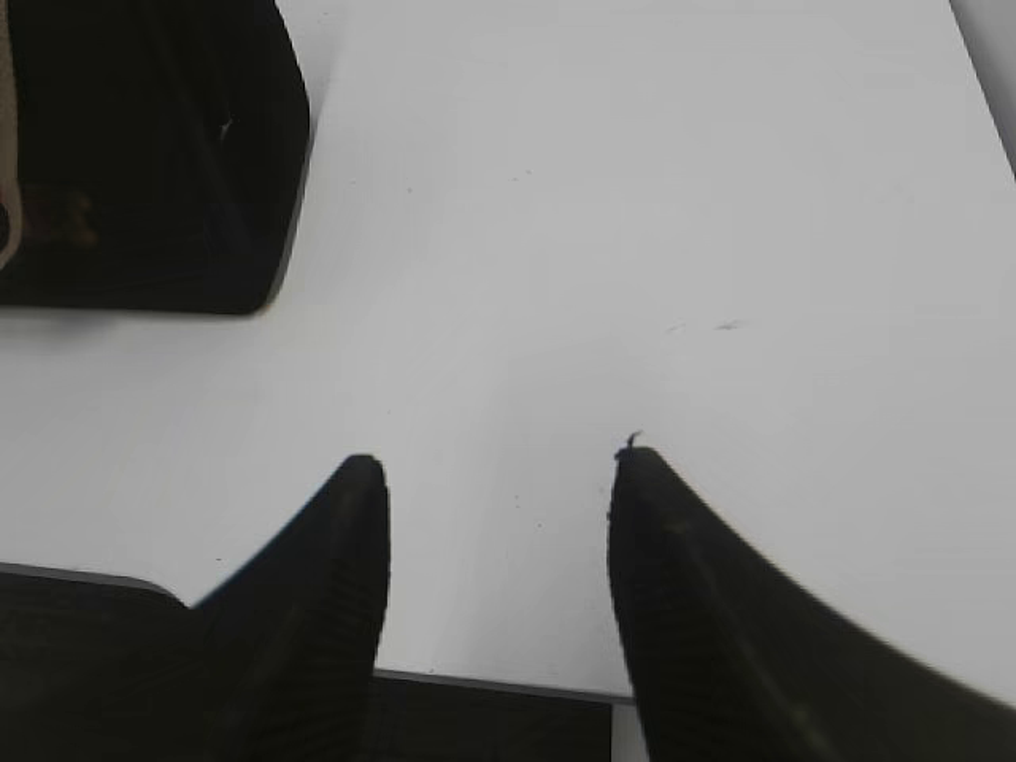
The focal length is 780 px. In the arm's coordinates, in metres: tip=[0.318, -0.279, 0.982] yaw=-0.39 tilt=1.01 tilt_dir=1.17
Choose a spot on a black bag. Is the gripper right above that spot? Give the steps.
Black bag: at (151, 159)
Spot straight below the gripper: (487, 727)
Offset right in the picture ≈ -0.139 m
Offset up in the picture ≈ 0.204 m
Picture right, in the arm's axes = (cos(yaw), sin(yaw)) = (cos(-0.39), sin(-0.39)) = (0.925, -0.380)
Picture up, in the arm's axes = (-sin(yaw), cos(yaw)) = (0.380, 0.925)
Move = offset right × picture right + offset up × picture up = -0.139 × (0.925, -0.380) + 0.204 × (0.380, 0.925) = (-0.051, 0.242) m
Goal = tip + move = (0.318, -0.279) + (-0.051, 0.242) = (0.267, -0.037) m
Length of the move = √((-0.051)² + 0.242²) = 0.247 m
Lined up (within 0.02 m)? 0.247 ≥ 0.02, so no
